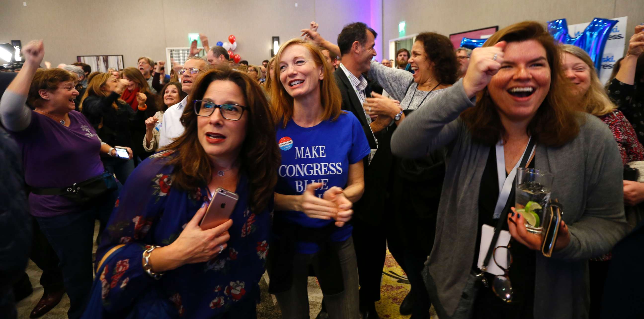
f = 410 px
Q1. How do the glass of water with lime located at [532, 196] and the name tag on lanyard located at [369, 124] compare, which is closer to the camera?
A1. The glass of water with lime is nearer the lens.

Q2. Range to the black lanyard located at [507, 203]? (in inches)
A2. Estimated at 35.4 inches.

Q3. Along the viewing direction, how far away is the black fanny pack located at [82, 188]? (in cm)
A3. 149.8 centimetres, roughly.

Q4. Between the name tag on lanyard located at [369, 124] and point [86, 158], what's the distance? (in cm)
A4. That's roughly 110.2 centimetres.

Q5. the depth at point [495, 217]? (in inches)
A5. It's 36.4 inches away.

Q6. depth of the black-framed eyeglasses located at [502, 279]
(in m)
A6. That's 0.904 metres.

